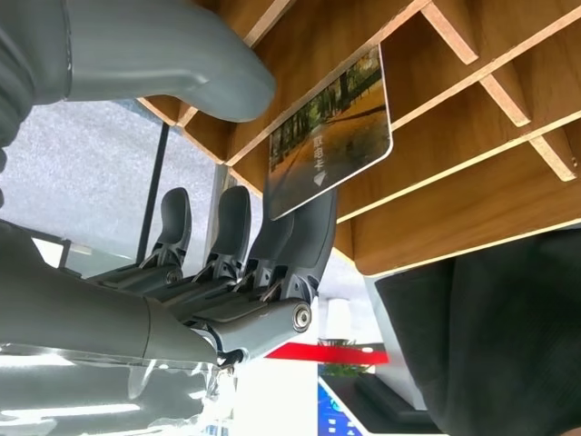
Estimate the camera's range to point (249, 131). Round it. From the viewpoint of this photo, point (249, 131) is 16 cm away.
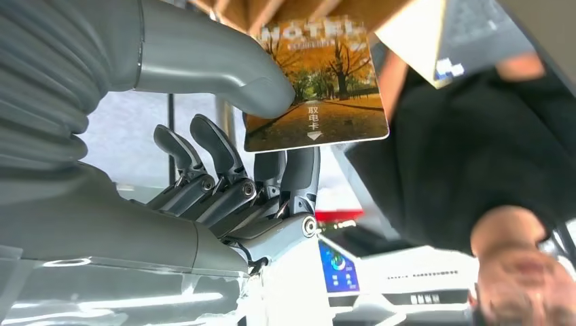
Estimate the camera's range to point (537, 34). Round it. From the viewpoint of this photo, point (537, 34) is 19 cm away.
